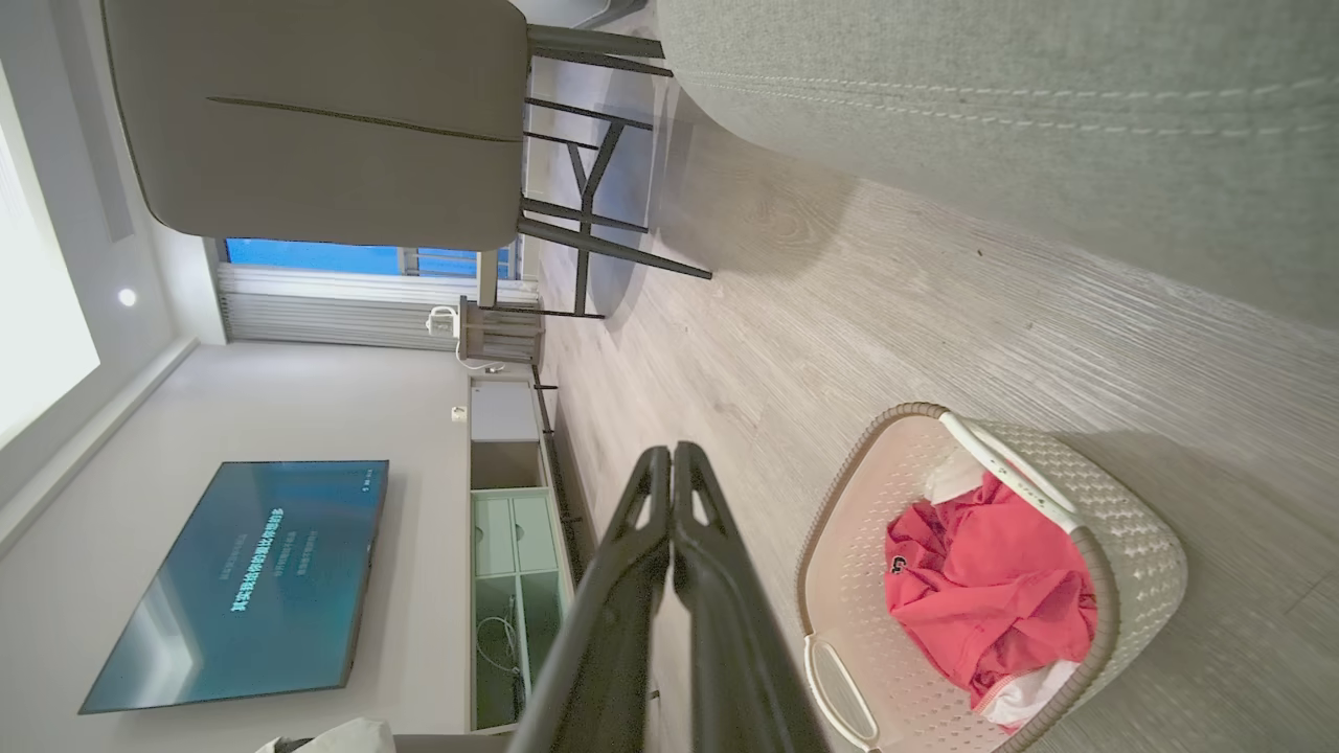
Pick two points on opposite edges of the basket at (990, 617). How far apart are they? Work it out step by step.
Real size ≈ 23.2 cm
Opposite edges: (830, 492), (1091, 695)
Size in pixels = √((1091 - 830)² + (695 - 492)²) = 331 px
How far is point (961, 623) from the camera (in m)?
0.424
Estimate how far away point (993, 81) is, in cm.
16.4
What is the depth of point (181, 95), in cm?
64.0
